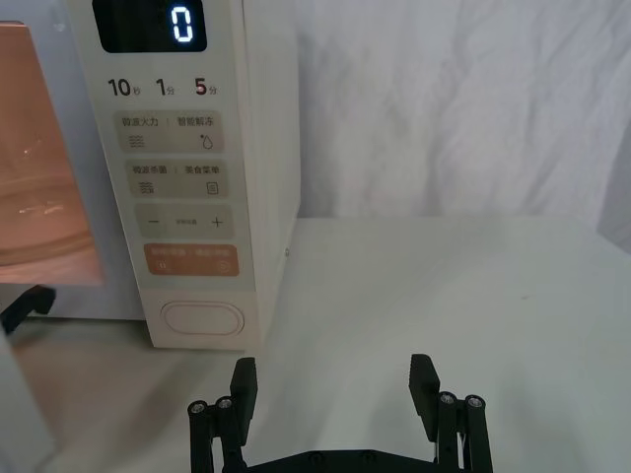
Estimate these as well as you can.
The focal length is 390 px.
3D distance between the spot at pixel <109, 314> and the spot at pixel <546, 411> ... 31.6 cm.
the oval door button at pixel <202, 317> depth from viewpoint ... 26.4 cm.
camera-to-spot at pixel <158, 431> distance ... 23.3 cm.
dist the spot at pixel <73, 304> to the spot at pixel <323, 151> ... 37.0 cm.
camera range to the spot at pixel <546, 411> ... 24.5 cm.
